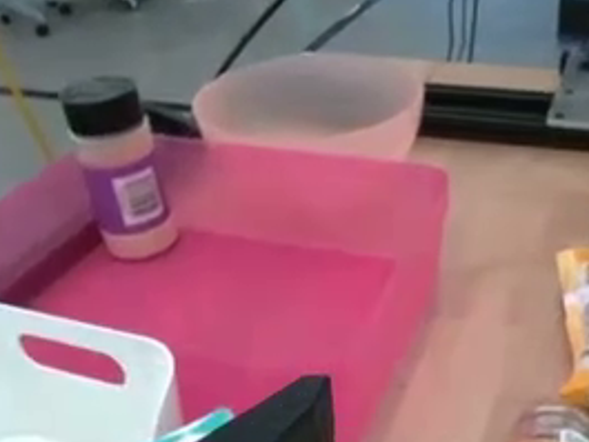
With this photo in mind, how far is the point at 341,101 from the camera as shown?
599 mm

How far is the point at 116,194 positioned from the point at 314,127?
180 mm

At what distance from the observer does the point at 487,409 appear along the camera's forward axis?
346 millimetres

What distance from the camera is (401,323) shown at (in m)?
0.371

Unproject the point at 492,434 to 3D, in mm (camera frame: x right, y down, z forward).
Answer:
(96, 103, 333)

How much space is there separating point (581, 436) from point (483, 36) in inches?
123.19

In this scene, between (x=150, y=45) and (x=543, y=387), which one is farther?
(x=150, y=45)

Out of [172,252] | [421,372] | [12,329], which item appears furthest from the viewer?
[172,252]

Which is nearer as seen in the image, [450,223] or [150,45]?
[450,223]

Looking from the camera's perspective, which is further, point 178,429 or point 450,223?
point 450,223

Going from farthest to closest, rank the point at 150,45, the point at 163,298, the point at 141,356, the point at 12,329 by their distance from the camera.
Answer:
the point at 150,45, the point at 163,298, the point at 12,329, the point at 141,356

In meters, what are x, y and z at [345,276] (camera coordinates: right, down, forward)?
(0.034, 0.036, 0.461)

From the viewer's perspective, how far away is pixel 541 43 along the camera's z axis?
302.5 cm

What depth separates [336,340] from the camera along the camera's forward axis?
16.12 inches

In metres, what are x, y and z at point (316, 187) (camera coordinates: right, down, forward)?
(0.016, -0.021, 0.470)

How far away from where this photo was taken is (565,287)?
382mm

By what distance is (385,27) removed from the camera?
350.1cm

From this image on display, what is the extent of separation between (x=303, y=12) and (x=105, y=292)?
3.570 m

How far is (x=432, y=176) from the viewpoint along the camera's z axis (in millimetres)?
430

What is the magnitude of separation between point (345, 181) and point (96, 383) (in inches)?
7.78

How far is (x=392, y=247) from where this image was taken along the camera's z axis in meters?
0.464

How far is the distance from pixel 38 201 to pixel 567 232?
34.1 cm

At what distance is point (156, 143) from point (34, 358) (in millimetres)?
201
